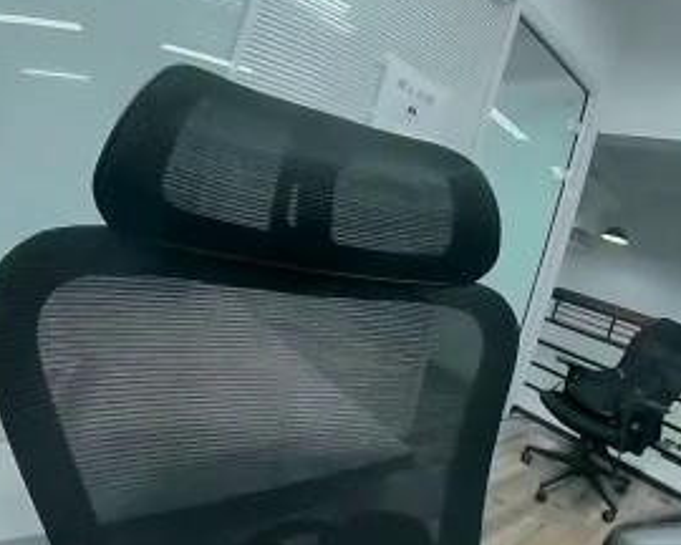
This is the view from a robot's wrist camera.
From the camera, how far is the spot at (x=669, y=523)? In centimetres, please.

roughly 8.0 cm

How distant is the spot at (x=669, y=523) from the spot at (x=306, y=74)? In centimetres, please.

roughly 147.8 cm

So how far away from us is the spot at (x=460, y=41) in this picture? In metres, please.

roughly 1.555 m

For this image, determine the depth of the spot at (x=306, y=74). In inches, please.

roughly 52.2 in

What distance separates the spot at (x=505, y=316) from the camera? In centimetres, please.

roughly 43.7 cm

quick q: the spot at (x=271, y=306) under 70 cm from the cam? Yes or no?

yes

